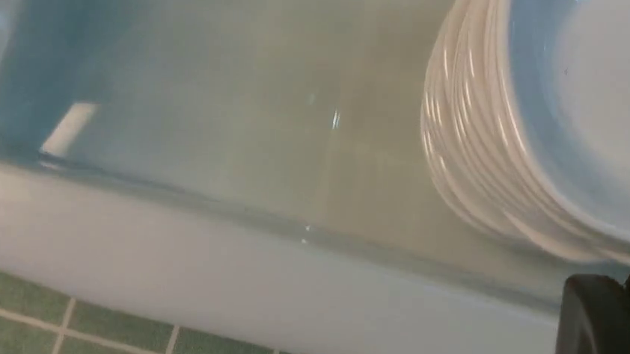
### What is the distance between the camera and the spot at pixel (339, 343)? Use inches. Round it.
About 7 inches

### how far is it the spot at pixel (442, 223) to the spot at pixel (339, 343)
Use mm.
About 161 millimeters

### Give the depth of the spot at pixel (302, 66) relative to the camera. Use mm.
About 337 millimeters

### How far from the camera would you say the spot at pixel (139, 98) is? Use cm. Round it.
About 33 centimeters

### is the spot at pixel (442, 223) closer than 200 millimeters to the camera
No

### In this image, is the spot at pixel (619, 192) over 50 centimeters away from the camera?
No

